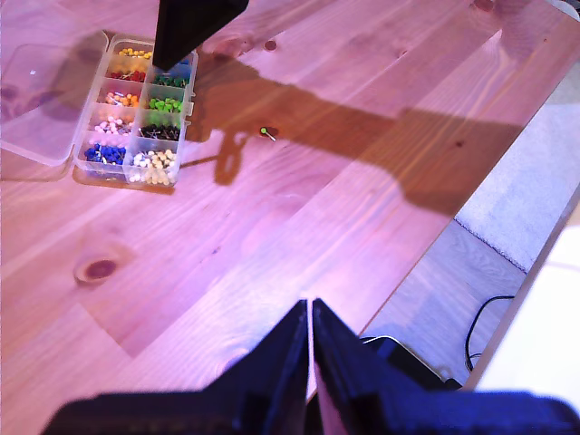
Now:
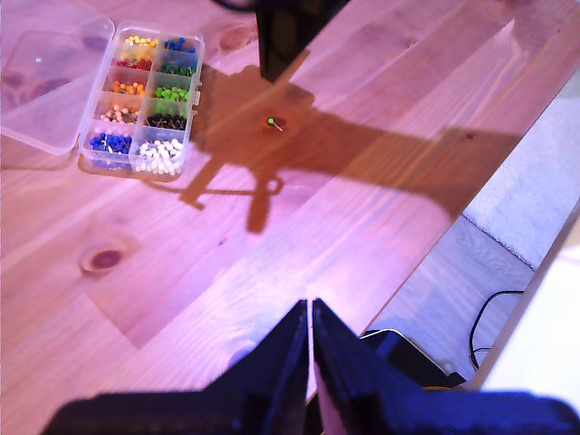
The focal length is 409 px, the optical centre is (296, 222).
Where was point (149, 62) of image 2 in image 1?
[142, 74]
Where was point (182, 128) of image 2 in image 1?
[176, 138]
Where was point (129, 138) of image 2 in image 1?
[123, 148]
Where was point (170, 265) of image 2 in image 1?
[165, 274]
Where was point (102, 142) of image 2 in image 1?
[97, 153]
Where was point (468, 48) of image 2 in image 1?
[456, 57]
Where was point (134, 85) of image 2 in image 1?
[128, 97]
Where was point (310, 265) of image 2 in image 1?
[303, 273]
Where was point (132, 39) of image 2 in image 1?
[126, 51]
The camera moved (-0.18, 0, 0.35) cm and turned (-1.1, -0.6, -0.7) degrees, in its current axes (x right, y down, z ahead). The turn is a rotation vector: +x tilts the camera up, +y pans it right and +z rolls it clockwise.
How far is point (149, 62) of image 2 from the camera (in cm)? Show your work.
Match in image 1: (142, 74)
Lens distortion: small
Corrected for the turn = (142, 74) rotated by (1.1, 0.6, 0.7) degrees = (148, 64)
Parallax in y = 64 - 62 = 2 px, too small to triangulate
Depth ≈ 30.9 cm
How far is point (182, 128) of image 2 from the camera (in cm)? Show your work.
Match in image 1: (176, 138)
Lens distortion: small
Corrected for the turn = (176, 138) rotated by (1.1, 0.6, 0.7) degrees = (181, 129)
Parallax in x = 181 - 182 = -1 px, too small to triangulate
Depth ≈ 28.4 cm
